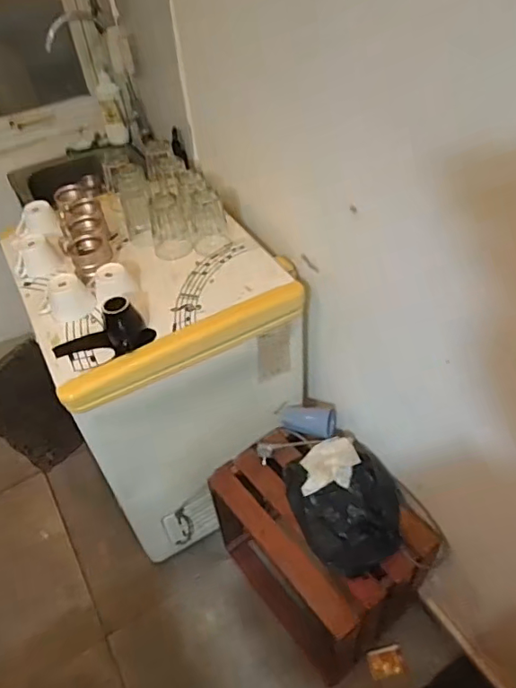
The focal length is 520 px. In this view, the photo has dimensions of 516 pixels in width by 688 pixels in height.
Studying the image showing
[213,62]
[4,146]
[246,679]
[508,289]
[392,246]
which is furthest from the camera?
[4,146]

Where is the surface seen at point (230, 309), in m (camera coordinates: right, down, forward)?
(-0.056, -0.070, 1.057)

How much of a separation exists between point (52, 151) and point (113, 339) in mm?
1197

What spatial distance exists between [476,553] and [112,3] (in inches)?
62.29

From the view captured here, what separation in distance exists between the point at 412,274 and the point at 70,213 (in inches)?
30.69

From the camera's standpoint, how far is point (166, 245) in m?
1.208

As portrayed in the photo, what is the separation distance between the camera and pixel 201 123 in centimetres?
133.8

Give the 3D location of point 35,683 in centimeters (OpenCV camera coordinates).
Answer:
(-54.5, 83.4, 129.0)

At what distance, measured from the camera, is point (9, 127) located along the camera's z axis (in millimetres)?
1778

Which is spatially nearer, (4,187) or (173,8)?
(173,8)

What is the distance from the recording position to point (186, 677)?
1.345 metres

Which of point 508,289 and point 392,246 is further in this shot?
point 392,246

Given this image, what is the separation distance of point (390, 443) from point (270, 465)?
0.294 m

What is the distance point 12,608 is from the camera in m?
1.549

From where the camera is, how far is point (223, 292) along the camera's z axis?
42.85 inches

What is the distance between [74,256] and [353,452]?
2.510 feet

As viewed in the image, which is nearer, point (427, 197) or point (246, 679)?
point (427, 197)

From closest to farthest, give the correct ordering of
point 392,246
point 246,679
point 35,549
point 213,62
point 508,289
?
point 508,289, point 392,246, point 213,62, point 246,679, point 35,549

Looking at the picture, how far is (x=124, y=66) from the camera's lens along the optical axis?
1447 millimetres

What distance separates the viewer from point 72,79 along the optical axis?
178.3 cm

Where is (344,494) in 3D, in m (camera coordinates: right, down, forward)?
(0.198, 0.344, 1.177)

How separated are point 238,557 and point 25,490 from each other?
775 millimetres

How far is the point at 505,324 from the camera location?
2.898ft
